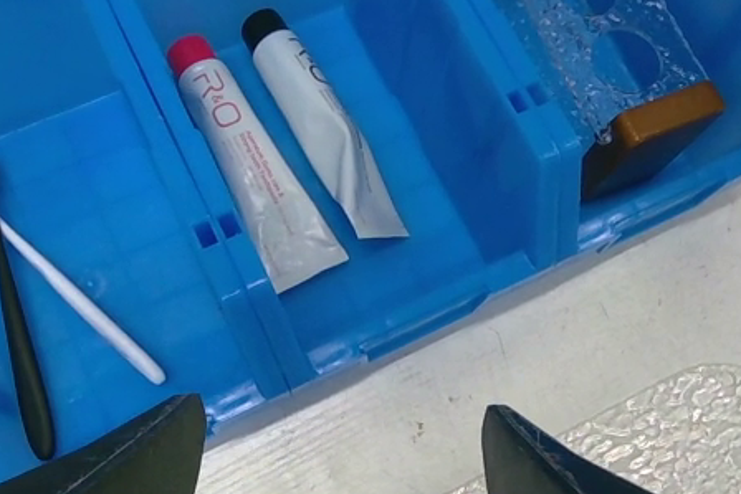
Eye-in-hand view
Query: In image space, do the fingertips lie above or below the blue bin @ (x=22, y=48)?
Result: below
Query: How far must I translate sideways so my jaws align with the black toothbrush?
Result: 17.0 cm left
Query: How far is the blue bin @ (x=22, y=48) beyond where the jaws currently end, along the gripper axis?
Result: 24.4 cm
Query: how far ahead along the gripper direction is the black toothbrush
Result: 10.7 cm
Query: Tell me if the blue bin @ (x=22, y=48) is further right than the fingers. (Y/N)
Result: N
